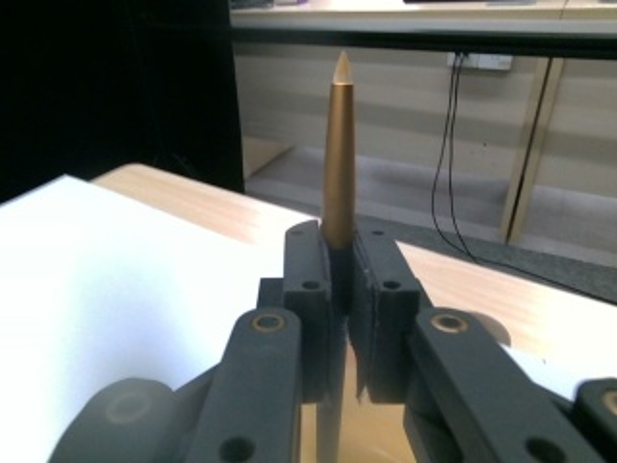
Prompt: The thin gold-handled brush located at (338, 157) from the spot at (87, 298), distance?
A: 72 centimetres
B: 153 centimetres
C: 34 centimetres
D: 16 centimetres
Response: C

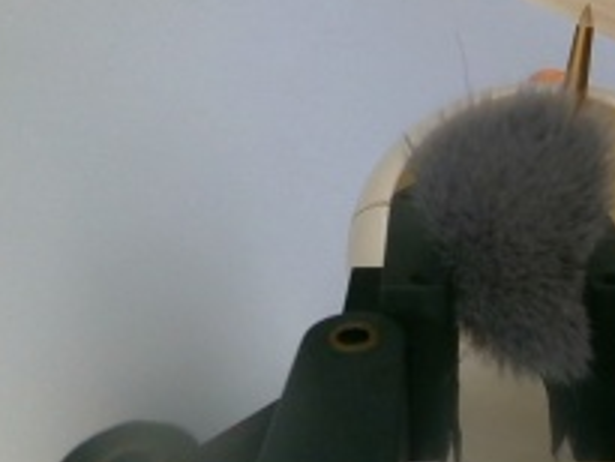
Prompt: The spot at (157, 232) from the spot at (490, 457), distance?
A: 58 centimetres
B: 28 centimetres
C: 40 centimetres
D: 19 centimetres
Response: D

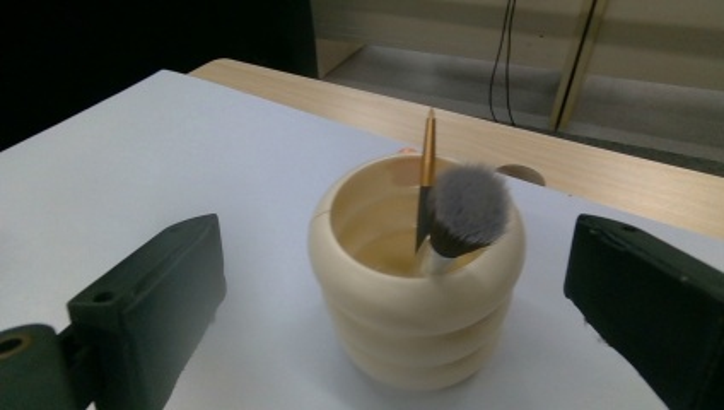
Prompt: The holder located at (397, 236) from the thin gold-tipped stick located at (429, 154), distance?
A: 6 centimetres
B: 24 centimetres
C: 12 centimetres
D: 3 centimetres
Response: A

